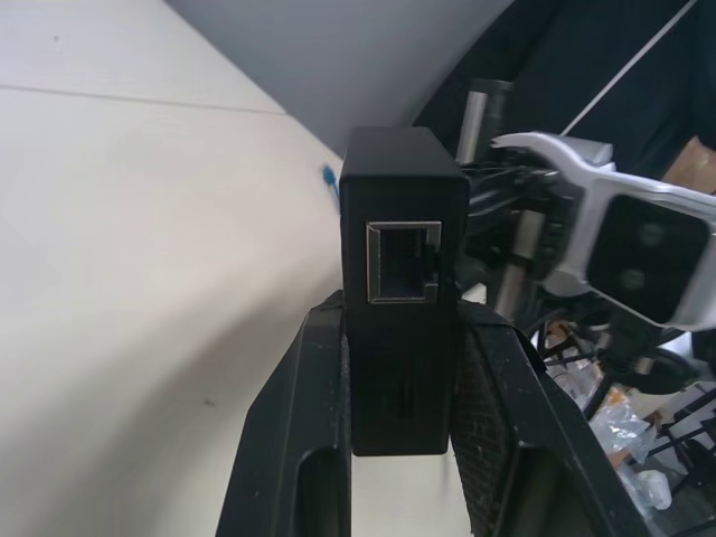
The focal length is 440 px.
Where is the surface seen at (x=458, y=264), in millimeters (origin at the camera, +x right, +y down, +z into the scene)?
(18, -1, 80)

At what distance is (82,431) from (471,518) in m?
0.14

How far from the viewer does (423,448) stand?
0.09 meters

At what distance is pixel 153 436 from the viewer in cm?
17.0

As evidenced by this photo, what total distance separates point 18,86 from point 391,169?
12.50 inches

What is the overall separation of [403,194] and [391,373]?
0.112 ft

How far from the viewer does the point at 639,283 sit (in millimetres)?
144

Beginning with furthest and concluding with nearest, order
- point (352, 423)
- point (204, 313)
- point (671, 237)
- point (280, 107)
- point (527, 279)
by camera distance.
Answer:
1. point (280, 107)
2. point (204, 313)
3. point (527, 279)
4. point (671, 237)
5. point (352, 423)

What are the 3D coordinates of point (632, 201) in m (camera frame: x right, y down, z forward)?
(0.090, -0.023, 0.143)

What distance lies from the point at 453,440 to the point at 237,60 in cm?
67.7

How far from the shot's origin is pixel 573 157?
16.0 cm

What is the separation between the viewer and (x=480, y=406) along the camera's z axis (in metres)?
0.07

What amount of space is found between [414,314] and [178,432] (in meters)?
0.14

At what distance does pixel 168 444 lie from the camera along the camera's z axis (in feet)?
0.56

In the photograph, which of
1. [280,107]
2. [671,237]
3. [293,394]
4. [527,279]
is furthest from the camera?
[280,107]

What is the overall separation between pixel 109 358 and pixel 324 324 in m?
0.14

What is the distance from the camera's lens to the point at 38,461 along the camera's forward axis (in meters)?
0.14

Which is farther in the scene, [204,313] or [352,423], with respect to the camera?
[204,313]

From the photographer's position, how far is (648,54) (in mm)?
681

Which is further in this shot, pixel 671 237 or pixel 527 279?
pixel 527 279

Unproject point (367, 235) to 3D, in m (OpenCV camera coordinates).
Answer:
(0.002, -0.006, 0.078)

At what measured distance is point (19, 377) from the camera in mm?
155
